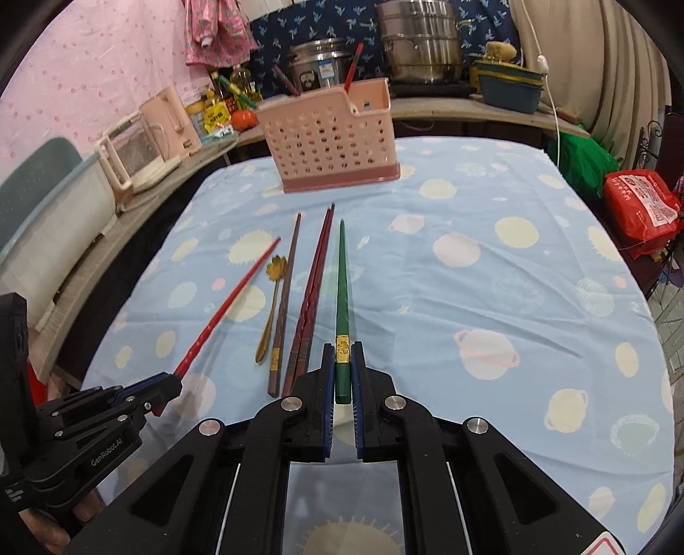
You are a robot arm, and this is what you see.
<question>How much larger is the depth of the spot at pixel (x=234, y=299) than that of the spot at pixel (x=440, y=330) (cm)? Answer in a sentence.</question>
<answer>The spot at pixel (x=234, y=299) sits deeper in the scene than the spot at pixel (x=440, y=330), by 7.0 centimeters.</answer>
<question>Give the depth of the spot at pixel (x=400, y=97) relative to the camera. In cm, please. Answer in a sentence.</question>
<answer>The camera's distance to the spot at pixel (x=400, y=97) comes out to 67.9 centimeters.</answer>
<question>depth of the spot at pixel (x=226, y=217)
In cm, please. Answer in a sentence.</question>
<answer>Along the camera's viewing axis, the spot at pixel (x=226, y=217) is 39.4 centimeters out.</answer>
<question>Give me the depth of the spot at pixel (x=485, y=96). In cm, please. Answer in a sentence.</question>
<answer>The z-distance from the camera to the spot at pixel (x=485, y=96) is 54.5 centimeters.</answer>
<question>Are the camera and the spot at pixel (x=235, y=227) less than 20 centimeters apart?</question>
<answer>no</answer>
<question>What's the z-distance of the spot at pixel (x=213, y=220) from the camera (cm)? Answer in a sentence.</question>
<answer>Seen from the camera, the spot at pixel (x=213, y=220) lies at a depth of 40.3 centimeters.</answer>
